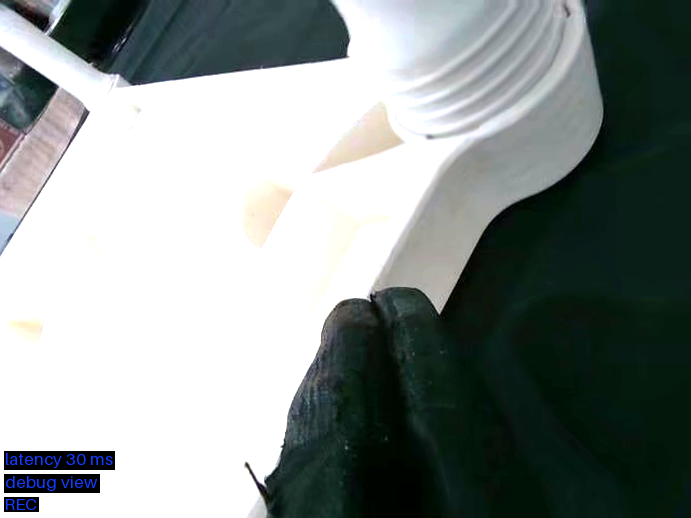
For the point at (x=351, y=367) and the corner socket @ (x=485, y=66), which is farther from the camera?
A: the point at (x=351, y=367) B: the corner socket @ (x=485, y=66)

B: the corner socket @ (x=485, y=66)

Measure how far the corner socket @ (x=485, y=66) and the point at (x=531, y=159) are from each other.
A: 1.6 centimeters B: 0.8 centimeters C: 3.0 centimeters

C: 3.0 centimeters

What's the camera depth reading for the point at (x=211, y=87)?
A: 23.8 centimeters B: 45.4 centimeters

A: 23.8 centimeters

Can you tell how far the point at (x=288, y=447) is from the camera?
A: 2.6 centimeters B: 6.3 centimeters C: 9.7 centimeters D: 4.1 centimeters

B: 6.3 centimeters

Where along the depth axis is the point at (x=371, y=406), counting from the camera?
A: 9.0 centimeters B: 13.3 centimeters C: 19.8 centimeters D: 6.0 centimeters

D: 6.0 centimeters

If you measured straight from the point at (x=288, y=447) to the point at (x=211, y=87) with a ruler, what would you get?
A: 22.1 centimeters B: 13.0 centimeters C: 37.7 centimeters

A: 22.1 centimeters

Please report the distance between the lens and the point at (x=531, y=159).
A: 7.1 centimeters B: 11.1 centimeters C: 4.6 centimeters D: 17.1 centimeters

B: 11.1 centimeters

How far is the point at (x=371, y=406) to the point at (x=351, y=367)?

0.7 centimeters

